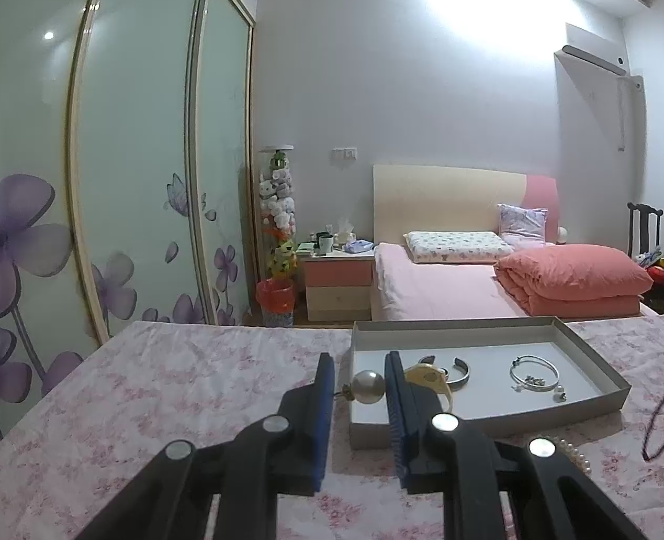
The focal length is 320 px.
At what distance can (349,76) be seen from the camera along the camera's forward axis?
2005 mm

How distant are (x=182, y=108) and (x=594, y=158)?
9.906ft

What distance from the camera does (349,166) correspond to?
2.189 m

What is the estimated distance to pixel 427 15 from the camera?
180.1 centimetres

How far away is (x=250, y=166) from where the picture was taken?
2.181 m

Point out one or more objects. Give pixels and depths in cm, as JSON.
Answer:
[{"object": "grey tray", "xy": [607, 366], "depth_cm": 27.4}, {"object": "pearl earring", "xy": [368, 387], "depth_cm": 11.2}]

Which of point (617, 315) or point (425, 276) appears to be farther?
point (425, 276)

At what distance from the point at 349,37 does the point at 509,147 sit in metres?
1.452

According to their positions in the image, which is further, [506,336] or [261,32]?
[261,32]

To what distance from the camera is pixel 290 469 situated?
6.6cm

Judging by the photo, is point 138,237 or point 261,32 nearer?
point 138,237

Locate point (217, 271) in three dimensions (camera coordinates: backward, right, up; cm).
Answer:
(-172.1, -64.1, -0.2)

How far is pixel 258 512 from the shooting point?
0.049 metres

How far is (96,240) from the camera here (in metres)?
0.810

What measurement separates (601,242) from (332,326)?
97.59 inches

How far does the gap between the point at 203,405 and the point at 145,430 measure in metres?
0.077

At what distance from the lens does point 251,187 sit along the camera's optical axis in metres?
2.245

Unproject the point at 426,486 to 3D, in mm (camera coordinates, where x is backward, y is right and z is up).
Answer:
(-63, 22, -53)
